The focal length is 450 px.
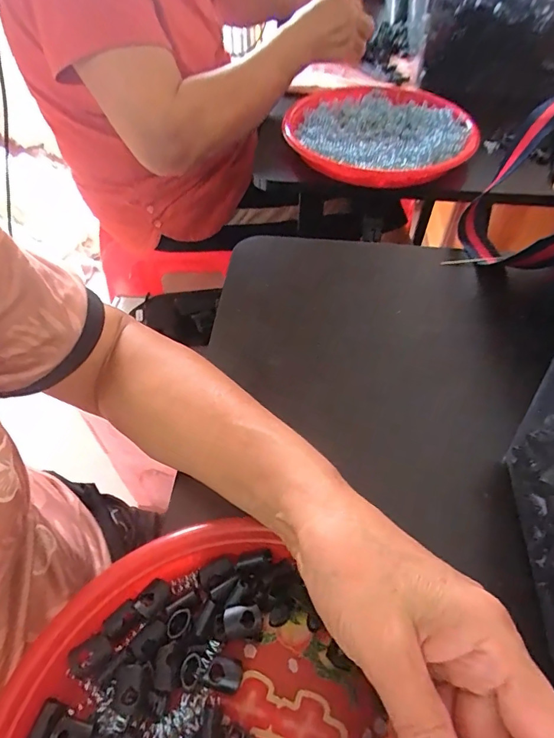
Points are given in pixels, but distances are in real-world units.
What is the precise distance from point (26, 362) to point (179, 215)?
1.975 feet

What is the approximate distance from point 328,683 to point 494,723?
89mm

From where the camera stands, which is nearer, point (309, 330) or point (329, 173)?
point (309, 330)

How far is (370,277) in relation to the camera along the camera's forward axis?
16.88 inches

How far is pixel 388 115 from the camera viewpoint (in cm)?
62.4

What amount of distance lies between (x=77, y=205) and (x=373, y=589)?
2388mm

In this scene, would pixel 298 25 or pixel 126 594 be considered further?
pixel 298 25

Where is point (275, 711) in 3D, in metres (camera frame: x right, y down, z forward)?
(-0.001, 0.173, 0.227)

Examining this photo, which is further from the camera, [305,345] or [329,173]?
[329,173]

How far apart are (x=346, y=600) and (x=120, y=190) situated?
0.771 metres

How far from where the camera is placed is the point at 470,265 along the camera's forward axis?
0.450 metres

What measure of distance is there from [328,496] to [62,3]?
0.655 m

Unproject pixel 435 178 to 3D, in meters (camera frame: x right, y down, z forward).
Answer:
(0.191, -0.229, 0.542)

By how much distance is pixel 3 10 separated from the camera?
598mm

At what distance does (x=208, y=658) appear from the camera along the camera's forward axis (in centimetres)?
23.0

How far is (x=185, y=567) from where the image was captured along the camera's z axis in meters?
0.258

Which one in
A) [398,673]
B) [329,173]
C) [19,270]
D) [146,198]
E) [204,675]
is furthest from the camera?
[146,198]

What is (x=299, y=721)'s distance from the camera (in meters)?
0.225

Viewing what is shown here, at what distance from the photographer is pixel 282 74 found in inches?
31.14

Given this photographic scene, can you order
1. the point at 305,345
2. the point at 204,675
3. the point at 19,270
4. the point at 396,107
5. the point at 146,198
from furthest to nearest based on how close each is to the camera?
the point at 146,198, the point at 396,107, the point at 305,345, the point at 19,270, the point at 204,675

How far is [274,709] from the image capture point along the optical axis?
228mm

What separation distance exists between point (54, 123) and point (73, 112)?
0.168ft

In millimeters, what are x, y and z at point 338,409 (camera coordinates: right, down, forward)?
(51, 34, 378)
